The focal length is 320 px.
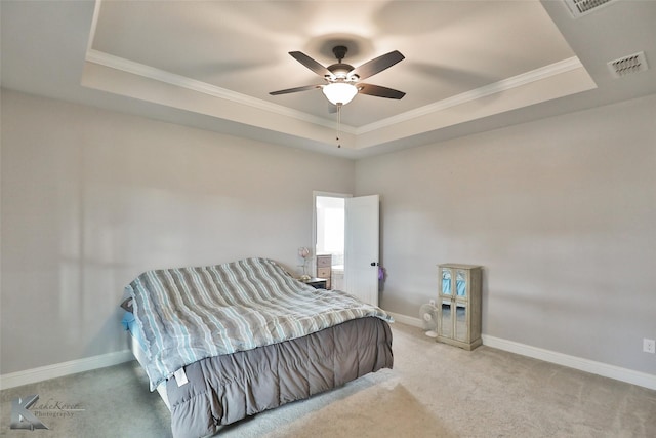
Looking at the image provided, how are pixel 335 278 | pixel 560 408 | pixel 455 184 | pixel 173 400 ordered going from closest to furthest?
pixel 173 400 → pixel 560 408 → pixel 455 184 → pixel 335 278

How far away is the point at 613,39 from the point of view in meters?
2.12

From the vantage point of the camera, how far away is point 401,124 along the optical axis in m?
4.38

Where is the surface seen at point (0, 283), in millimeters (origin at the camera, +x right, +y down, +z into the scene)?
(-2912, 574, 2881)

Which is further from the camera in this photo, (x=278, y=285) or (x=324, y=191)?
(x=324, y=191)

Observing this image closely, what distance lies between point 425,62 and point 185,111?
2.47 m

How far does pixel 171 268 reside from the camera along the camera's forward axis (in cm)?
377

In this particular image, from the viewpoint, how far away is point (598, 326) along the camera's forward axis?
3.23 metres

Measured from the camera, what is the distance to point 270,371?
2.45m

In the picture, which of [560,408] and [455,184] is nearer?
[560,408]

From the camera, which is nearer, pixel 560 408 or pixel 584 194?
pixel 560 408

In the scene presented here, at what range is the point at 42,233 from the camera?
3.06 meters

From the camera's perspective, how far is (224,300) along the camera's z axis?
354 cm

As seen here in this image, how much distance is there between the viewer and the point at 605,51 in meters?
2.27

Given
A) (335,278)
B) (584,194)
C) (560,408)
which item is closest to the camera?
(560,408)

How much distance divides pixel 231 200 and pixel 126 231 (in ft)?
4.10

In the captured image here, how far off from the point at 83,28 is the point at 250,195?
2.61 m

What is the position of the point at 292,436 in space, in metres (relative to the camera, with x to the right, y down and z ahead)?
(-0.24, 1.50, 2.24)

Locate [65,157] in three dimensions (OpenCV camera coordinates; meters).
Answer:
(-2.58, -0.60, 3.18)

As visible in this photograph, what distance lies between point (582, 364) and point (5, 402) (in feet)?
17.1

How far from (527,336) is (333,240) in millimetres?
4593

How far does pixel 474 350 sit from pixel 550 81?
297 cm

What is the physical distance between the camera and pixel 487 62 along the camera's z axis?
2.95m
